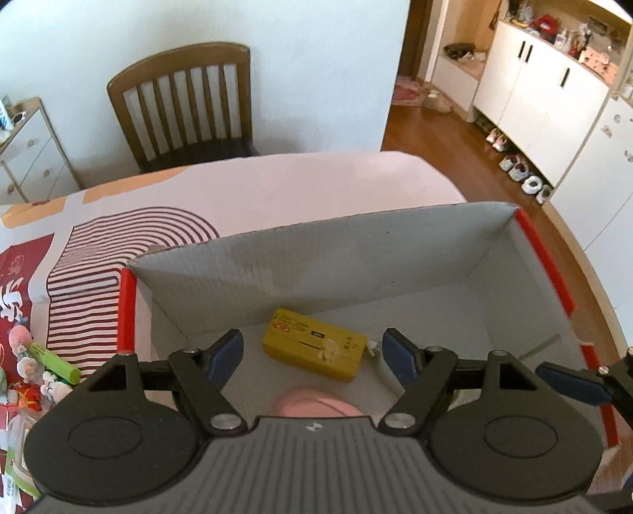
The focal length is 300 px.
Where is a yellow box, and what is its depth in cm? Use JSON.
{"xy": [313, 345], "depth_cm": 20.5}
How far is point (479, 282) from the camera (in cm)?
25.5
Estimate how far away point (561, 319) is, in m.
0.15
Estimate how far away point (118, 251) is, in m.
0.27
